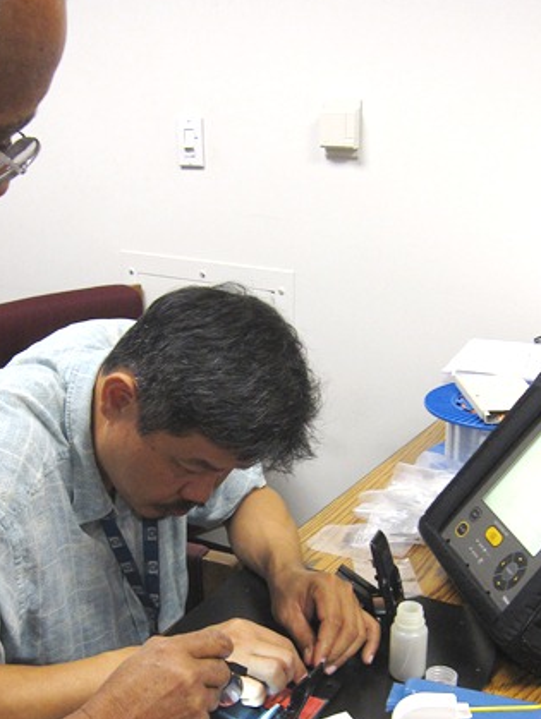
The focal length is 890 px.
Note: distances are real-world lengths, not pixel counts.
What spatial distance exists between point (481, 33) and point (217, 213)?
78cm

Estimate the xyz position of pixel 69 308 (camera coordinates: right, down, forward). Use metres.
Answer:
(-0.51, -0.13, 2.25)

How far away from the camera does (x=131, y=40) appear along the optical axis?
94.3 inches

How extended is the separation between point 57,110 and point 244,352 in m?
1.70

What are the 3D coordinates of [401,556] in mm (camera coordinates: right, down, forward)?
(208, 316, 1419)

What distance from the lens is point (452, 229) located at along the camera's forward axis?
82.9 inches

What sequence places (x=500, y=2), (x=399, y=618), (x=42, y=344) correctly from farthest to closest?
(x=500, y=2), (x=42, y=344), (x=399, y=618)

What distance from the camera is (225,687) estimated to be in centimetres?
97

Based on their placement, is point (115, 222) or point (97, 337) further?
point (115, 222)

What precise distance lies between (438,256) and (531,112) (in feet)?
1.18

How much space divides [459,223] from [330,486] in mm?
797

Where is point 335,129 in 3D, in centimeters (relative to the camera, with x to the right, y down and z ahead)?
(15, -53, 214)

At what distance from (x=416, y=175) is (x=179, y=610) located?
1.17 metres

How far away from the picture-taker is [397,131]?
2.11 metres

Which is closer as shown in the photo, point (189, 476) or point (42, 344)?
point (189, 476)

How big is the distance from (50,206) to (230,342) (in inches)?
67.6

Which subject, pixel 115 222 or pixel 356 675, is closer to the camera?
pixel 356 675

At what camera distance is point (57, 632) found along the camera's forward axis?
47.5 inches

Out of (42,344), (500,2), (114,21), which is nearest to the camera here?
(42,344)

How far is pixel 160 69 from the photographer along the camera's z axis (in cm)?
238

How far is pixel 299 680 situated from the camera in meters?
1.06

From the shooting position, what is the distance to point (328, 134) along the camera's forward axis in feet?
7.07

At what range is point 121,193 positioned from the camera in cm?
254
